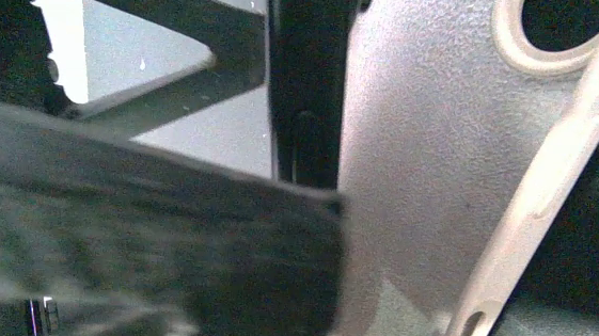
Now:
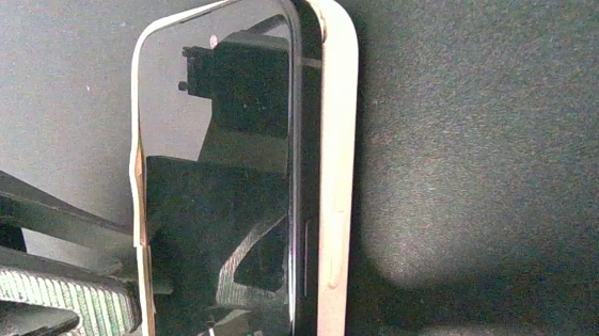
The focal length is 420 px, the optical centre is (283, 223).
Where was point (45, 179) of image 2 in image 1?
[207, 121]
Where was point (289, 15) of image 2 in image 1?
out of view
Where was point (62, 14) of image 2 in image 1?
out of view
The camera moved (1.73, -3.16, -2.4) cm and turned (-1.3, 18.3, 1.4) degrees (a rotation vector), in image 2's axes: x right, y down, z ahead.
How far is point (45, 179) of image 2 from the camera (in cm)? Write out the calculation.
Match in image 1: (207, 121)
Lens distortion: small
Corrected for the turn = (207, 121) rotated by (1.3, -18.3, -1.4) degrees = (50, 102)
Shift in y = 102 - 179 = -77 px
Pixels from centre = 102 - 223 = -121 px
Depth = (focal length · move down - pixels from centre · move ahead) / shift = (420 · (-3.16) - (-121) · (-2.4)) / (-77) = (-1327.2 - 290.4) / (-77) = -1617.6 / (-77) = 21.0 cm
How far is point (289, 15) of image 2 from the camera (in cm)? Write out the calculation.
Match in image 1: out of view, so can't triangulate
Depth ≈ 8.0 cm
